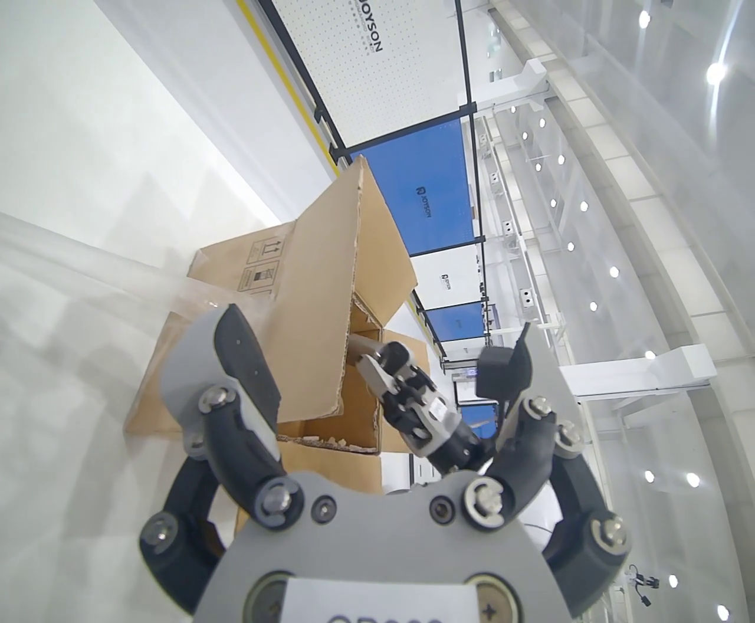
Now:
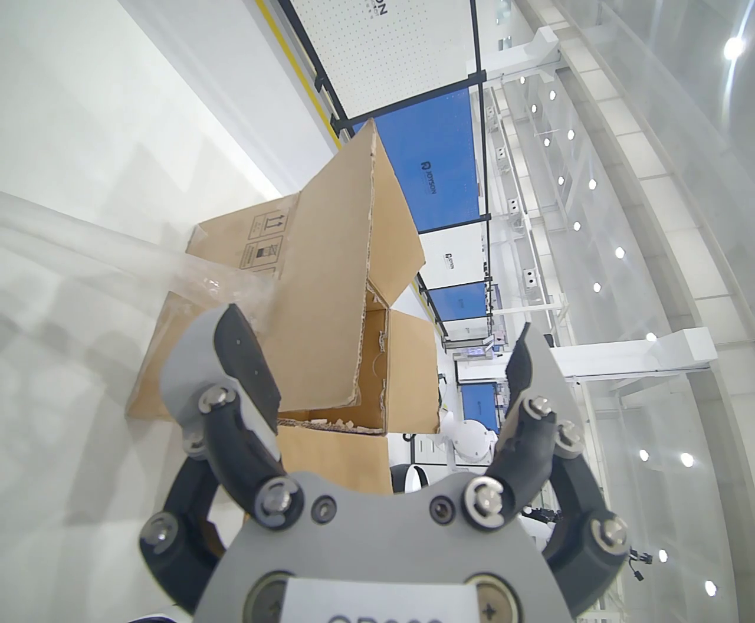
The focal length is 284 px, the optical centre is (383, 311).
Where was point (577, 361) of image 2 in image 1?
[577, 380]
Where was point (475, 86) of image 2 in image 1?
[466, 116]
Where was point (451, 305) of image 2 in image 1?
[449, 325]
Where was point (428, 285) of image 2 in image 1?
[425, 306]
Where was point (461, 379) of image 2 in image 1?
[461, 400]
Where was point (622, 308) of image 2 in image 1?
[619, 326]
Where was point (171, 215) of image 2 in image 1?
[175, 240]
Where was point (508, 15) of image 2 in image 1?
[498, 48]
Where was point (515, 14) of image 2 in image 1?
[505, 48]
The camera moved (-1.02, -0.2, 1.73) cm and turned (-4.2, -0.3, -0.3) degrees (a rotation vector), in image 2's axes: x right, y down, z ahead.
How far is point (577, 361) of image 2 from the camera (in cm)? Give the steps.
Match in image 1: (577, 380)
Lens distortion: small
With the camera's turn undone = (577, 380) rotated by (4.2, 0.3, 0.3) degrees = (576, 360)
Shift in x = 576 - 577 = -1 px, too small to triangulate
Depth ≈ 488.6 cm
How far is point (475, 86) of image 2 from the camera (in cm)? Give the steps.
Match in image 1: (466, 116)
Lens distortion: too large to triangulate
Depth ≈ 191.5 cm
